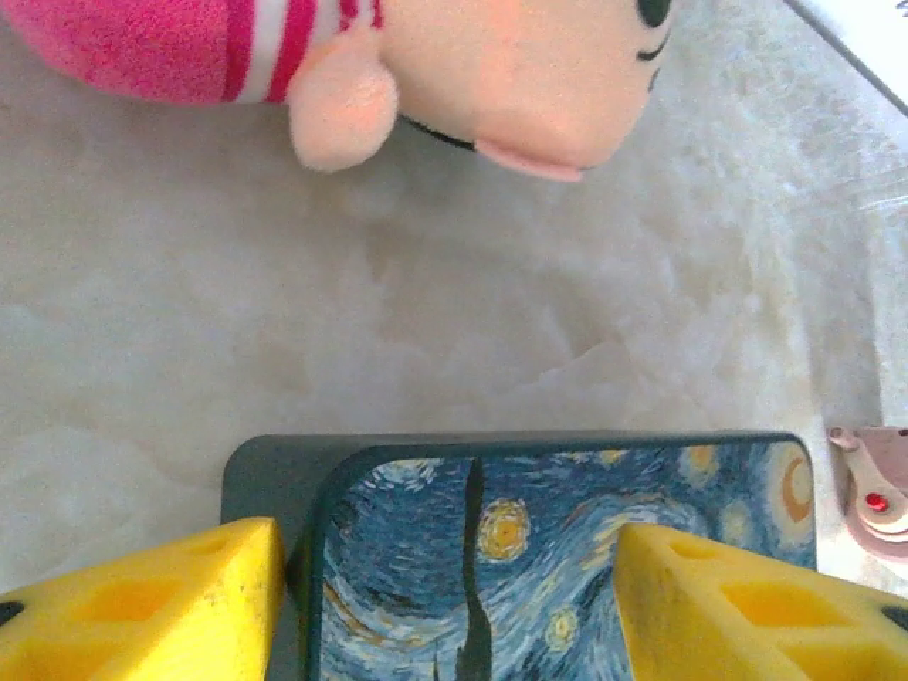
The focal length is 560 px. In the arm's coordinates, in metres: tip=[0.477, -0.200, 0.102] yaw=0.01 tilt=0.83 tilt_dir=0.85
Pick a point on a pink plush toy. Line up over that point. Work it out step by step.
Pink plush toy: pixel (498, 71)
Spot straight below the gripper: (422, 540)
Gap right in the image ≈ 0.026 m
Gap up in the image ≈ 0.107 m
Image right, in the arm's axes = (cos(yaw), sin(yaw)) = (cos(0.01), sin(0.01)) = (1.000, 0.010)
Image up, in the arm's axes = (-sin(yaw), cos(yaw)) = (-0.010, 1.000)
Move = gap right × image right + gap up × image up = 0.026 × (1.000, 0.010) + 0.107 × (-0.010, 1.000) = (0.025, 0.107) m
Target = tip + move = (0.477, -0.200) + (0.025, 0.107) = (0.502, -0.093) m
Distance to move = √(0.025² + 0.107²) = 0.110 m
Lined up already (within 0.02 m)? 0.110 ≥ 0.02, so no
